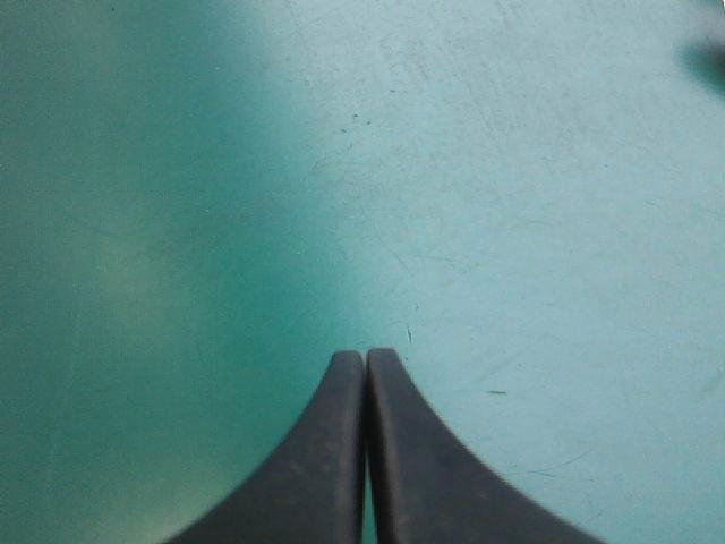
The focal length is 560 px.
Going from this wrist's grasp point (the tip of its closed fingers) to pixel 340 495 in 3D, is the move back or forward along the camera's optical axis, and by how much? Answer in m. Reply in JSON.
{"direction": "back", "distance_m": 0.053}

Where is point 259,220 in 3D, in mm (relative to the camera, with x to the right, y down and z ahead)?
(-58, -14, 332)

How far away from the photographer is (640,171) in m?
0.317

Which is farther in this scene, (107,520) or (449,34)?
(449,34)

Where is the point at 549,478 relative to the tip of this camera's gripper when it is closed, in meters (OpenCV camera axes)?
(0.086, 0.075, 0.137)

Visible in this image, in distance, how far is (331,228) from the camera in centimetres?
32.4

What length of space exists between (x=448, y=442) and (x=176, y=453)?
237 millimetres

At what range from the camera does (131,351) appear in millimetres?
306

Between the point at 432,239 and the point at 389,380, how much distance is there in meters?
0.218

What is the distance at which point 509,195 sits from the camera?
1.050 ft

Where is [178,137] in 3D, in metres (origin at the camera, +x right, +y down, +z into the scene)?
(-0.117, -0.069, 0.365)

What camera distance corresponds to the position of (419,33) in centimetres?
37.9

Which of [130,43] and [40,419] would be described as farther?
[130,43]

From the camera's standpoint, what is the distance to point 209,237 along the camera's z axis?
1.087 feet

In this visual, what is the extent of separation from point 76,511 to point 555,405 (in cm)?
23.7

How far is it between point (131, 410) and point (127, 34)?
270mm

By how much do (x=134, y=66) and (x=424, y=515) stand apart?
1.321 feet

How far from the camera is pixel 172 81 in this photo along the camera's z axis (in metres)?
0.386

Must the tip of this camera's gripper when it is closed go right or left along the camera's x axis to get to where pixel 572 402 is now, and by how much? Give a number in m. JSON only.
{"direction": "right", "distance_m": 0.101}

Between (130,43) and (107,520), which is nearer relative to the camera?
(107,520)

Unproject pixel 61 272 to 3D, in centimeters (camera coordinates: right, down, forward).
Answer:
(-17.4, 1.7, 33.2)

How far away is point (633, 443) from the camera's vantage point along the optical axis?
25.9cm

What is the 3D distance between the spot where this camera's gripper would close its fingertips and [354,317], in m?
0.180

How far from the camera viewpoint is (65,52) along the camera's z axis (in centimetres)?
40.9

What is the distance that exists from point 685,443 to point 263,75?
32.0 centimetres
